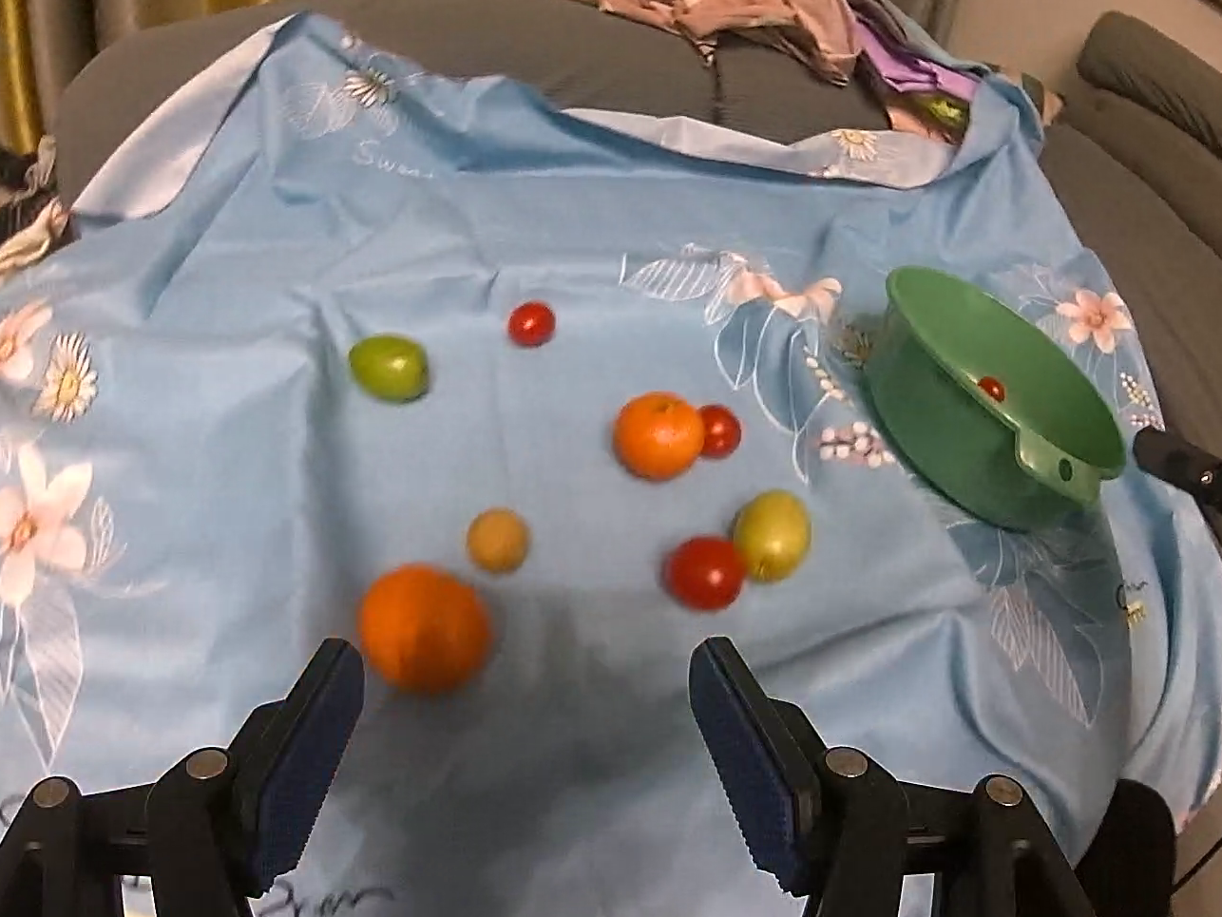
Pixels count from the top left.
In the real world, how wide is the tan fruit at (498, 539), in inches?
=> Around 1.0in across.
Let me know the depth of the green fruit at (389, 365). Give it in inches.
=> Approximately 11.0in.
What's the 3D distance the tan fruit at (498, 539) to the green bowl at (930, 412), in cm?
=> I'd say 24.1cm.
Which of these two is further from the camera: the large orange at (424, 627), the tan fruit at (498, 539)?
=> The tan fruit is further.
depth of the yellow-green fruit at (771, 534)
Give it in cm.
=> Around 22.4cm.
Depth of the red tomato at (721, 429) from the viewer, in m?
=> Around 0.278m.
